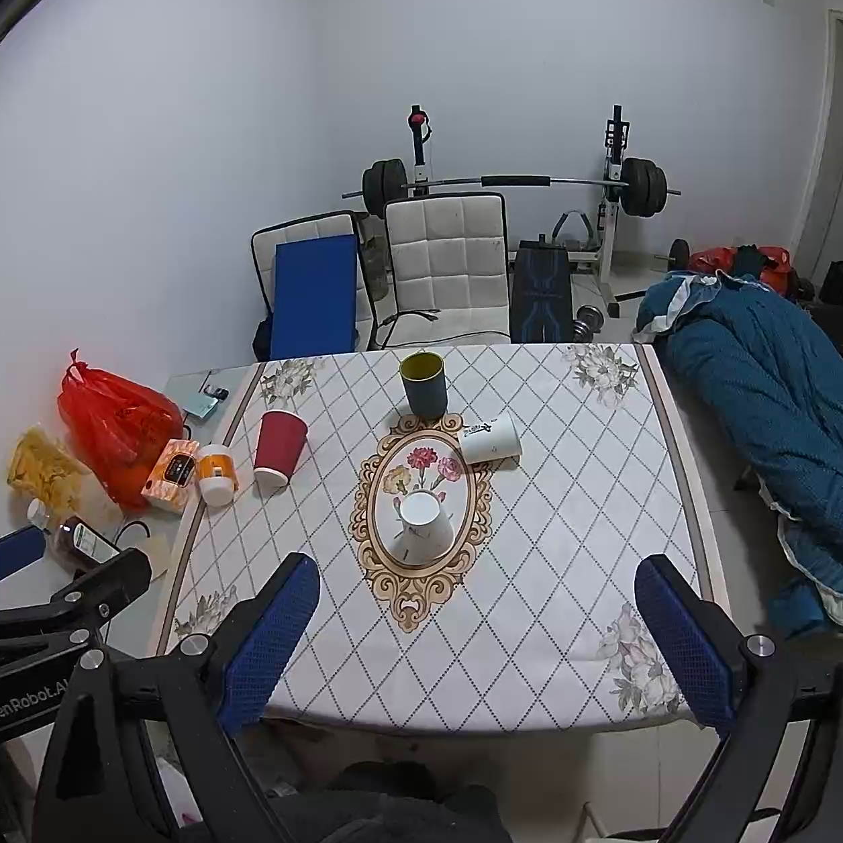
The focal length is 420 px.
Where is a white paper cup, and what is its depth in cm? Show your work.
Location: (495, 439)
Edge pixels: (460, 447), (517, 432)
Apparent size = √((517 - 460)² + (447 - 432)²) = 59 px
Actual size ≈ 9.1 cm
Depth = focal length × actual size / apparent size = 420 × 9.1 / 59 = 64.8 cm
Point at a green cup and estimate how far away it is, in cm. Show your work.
Location: (424, 370)
Edge pixels: (420, 352), (428, 419)
Apparent size = √((428 - 420)² + (419 - 352)²) = 67 px
Actual size ≈ 11.8 cm
Depth = focal length × actual size / apparent size = 420 × 11.8 / 67 = 74.0 cm
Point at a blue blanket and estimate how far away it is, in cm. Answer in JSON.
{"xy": [730, 357], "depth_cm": 137.7}
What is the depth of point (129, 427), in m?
0.624
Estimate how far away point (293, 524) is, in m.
0.631
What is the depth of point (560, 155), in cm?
191.8
